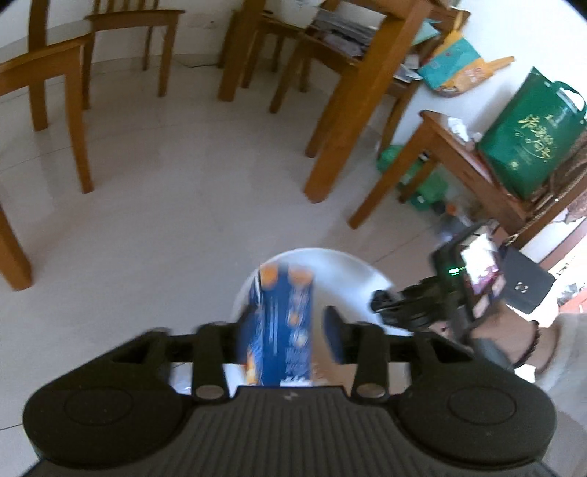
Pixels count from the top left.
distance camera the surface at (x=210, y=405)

5.7cm

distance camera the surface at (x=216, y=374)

6.9cm

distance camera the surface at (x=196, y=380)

6.6cm

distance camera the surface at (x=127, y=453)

3.5cm

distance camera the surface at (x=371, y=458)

4.0cm

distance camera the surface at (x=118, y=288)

46.6cm

